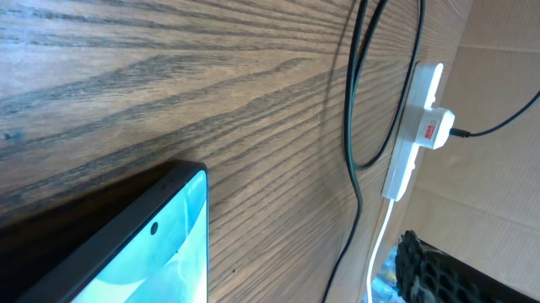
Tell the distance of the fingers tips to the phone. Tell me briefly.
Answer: It's 4.1 cm.
